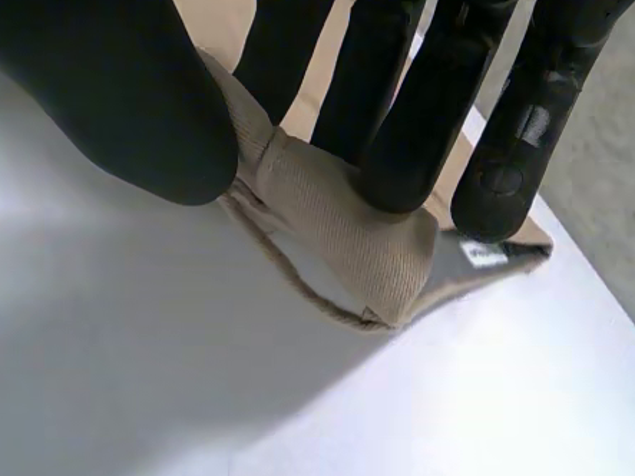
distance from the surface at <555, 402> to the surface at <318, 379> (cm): 20.7
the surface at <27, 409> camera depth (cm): 22.5
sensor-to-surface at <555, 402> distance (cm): 41.8
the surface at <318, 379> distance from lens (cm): 31.6
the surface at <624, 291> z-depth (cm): 56.6
